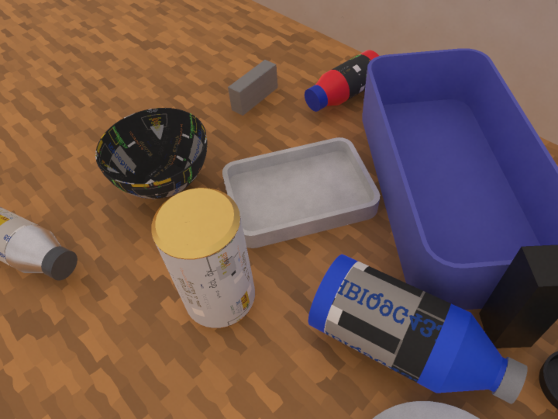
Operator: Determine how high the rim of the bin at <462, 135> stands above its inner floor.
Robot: Roughly 7.0 cm.
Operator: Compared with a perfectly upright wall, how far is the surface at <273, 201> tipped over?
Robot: Roughly 90 deg.
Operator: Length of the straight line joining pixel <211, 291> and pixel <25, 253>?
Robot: Roughly 19.8 cm.
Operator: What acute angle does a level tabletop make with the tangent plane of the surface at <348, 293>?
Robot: Roughly 19 deg.
